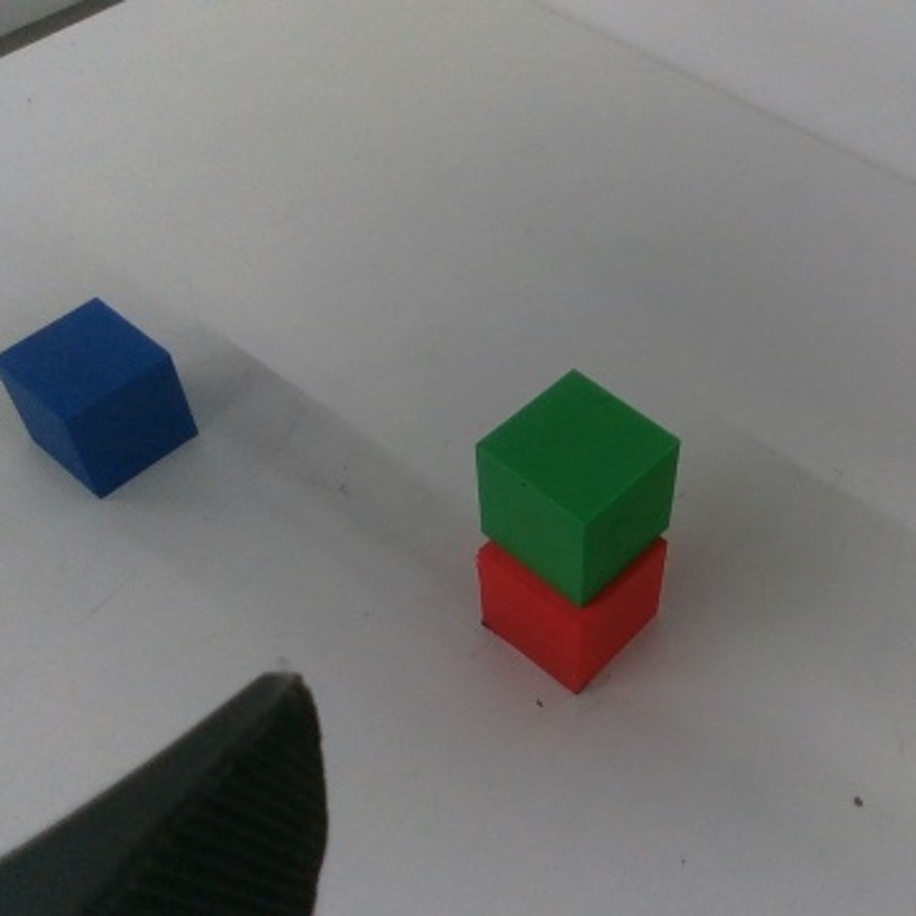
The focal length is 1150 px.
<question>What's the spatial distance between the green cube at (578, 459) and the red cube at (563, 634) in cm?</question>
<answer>Roughly 7.5 cm</answer>
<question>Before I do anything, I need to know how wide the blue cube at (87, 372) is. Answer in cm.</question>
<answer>Roughly 6.9 cm</answer>
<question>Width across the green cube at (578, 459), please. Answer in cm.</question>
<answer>Roughly 6.7 cm</answer>
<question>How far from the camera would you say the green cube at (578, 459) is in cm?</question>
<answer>Roughly 37.0 cm</answer>
